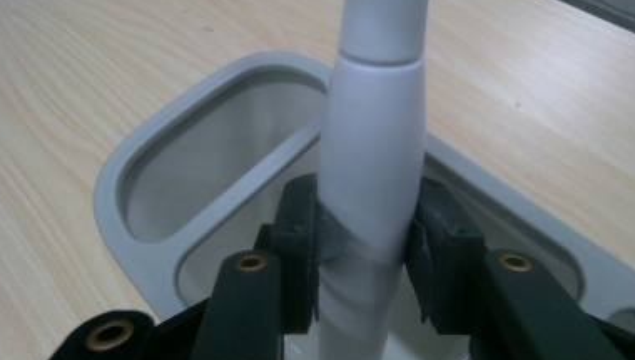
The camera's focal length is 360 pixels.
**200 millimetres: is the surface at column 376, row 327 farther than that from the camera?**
no

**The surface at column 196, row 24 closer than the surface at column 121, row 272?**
no

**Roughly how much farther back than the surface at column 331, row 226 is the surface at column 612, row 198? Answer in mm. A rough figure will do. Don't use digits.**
one hundred fifteen millimetres

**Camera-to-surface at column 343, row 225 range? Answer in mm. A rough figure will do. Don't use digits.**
eighty-nine millimetres

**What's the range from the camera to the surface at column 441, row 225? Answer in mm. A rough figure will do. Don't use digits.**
seventy-seven millimetres

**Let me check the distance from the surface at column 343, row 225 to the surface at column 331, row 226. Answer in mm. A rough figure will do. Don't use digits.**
three millimetres

